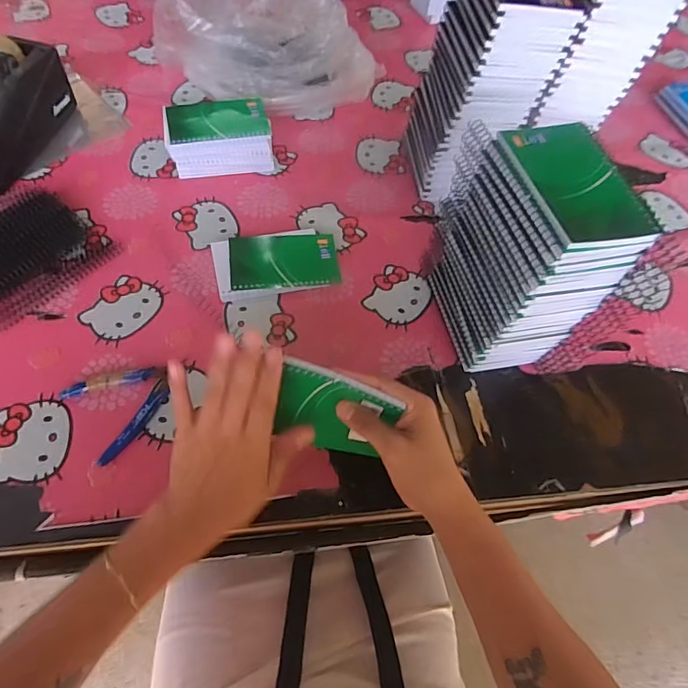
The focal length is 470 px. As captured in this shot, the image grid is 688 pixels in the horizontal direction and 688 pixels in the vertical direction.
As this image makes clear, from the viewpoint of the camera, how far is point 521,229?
39.6 centimetres

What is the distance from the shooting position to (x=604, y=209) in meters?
0.40

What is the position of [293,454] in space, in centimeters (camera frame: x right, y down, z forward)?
(-4.3, 9.0, 39.4)

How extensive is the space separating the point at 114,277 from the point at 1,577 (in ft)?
1.03

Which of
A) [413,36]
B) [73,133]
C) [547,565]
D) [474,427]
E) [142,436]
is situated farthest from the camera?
[547,565]

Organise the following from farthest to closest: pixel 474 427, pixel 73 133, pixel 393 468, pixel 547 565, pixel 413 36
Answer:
pixel 547 565 → pixel 413 36 → pixel 73 133 → pixel 474 427 → pixel 393 468

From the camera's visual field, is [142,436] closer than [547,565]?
Yes

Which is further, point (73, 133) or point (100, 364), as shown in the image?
point (73, 133)

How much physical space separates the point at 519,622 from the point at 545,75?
0.52 meters

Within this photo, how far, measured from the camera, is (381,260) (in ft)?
1.97

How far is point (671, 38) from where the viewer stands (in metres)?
1.02

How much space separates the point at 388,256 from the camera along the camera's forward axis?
605mm

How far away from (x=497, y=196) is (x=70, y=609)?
0.47 metres

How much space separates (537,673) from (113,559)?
1.072 ft

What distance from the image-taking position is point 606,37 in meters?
0.49

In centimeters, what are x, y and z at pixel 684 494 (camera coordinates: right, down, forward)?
(35.9, 15.8, 55.0)

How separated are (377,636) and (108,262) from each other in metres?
0.52

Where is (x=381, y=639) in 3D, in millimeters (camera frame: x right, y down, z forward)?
(38, 319, 539)

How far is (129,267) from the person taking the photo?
1.772 feet

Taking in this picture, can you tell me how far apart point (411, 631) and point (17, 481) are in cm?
44.4

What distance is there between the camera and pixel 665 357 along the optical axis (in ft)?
1.94

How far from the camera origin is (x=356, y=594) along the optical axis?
0.58 m

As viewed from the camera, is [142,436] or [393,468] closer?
[393,468]
